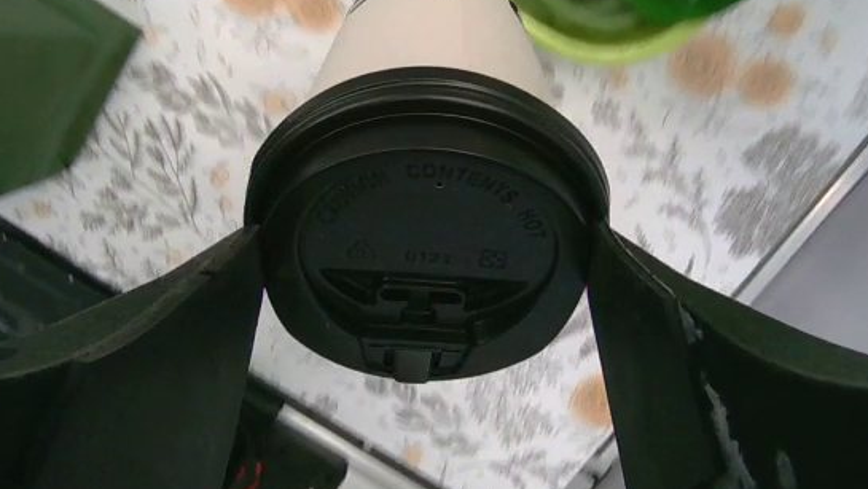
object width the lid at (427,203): 7.8 centimeters
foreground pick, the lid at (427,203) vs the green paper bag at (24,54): the lid
